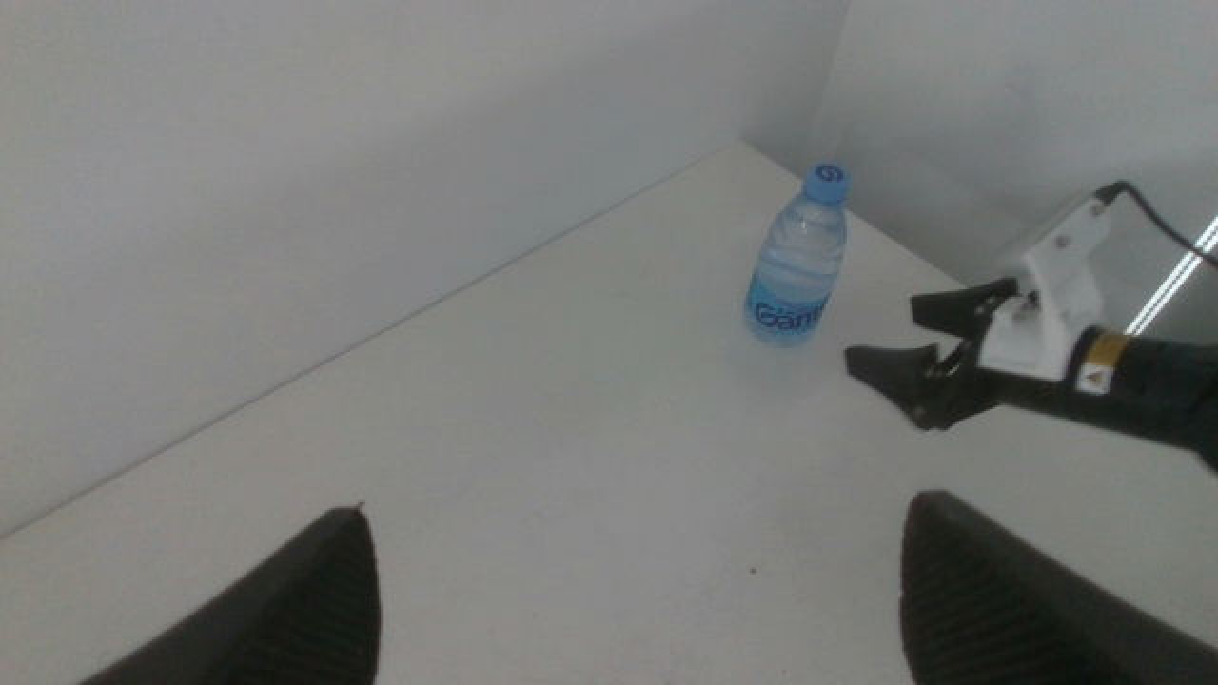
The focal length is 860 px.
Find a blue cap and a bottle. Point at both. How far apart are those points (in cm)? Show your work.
Blue cap: at (826, 181), depth: about 63.7 cm
Bottle: at (805, 240), depth: about 64.7 cm
Offset in the image plane: about 4.4 cm
Depth offset = 64.7 - 63.7 = 1.0 cm
Total distance = sqrt(offset in the image plane^2 + depth offset^2) = sqrt(4.4^2 + 1.0^2) = 4.5 cm
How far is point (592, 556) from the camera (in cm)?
59.9
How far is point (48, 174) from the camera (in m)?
0.448
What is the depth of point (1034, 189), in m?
0.880
